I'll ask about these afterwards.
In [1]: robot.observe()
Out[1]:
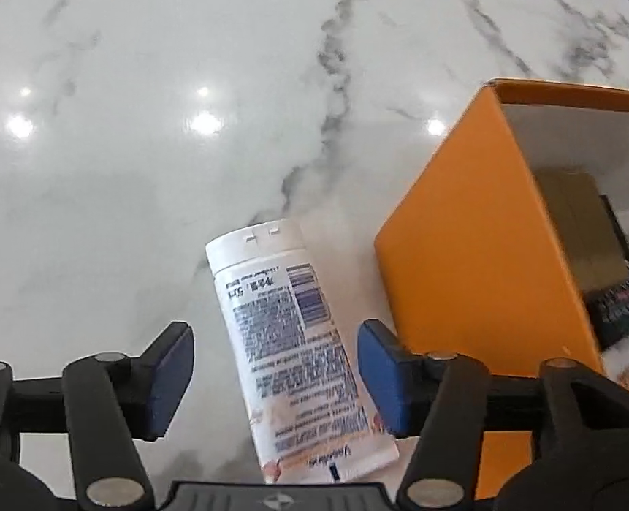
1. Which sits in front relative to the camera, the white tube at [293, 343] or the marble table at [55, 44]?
The white tube sits closer.
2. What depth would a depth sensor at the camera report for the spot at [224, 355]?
Roughly 231 mm from the viewpoint.
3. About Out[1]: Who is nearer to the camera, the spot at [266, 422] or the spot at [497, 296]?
The spot at [497, 296] is closer.
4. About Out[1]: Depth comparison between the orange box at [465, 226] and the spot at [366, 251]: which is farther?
My answer is the spot at [366, 251].
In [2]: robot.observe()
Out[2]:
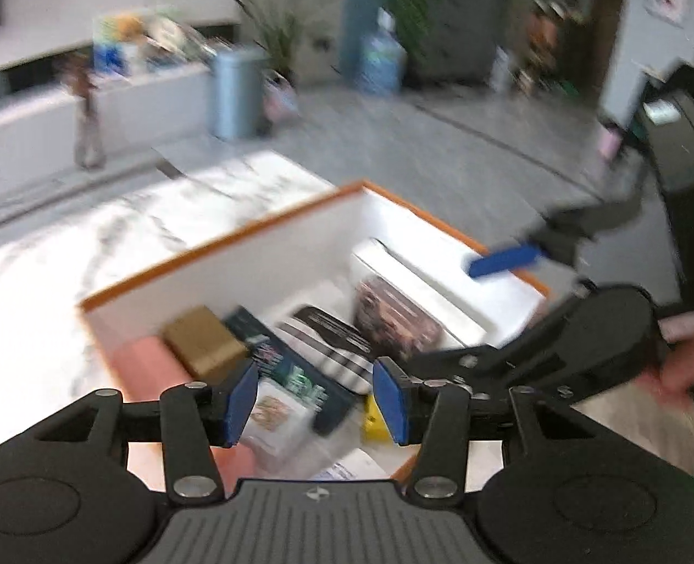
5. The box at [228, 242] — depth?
The camera is 313 mm from the box at [228, 242].
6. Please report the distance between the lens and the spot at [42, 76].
It's about 1282 mm away.
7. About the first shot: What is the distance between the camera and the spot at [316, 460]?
214 mm from the camera.
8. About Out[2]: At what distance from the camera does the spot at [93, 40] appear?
Around 1339 mm.
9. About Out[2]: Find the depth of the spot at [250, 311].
Somewhere near 378 mm.
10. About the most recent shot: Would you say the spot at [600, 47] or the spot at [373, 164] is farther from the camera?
The spot at [600, 47] is further away.
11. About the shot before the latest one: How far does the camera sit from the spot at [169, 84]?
It's roughly 285 mm from the lens.
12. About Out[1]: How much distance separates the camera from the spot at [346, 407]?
The camera is 222 mm from the spot at [346, 407].
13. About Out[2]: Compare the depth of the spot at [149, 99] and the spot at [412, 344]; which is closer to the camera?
Pretty sure it's the spot at [412, 344].
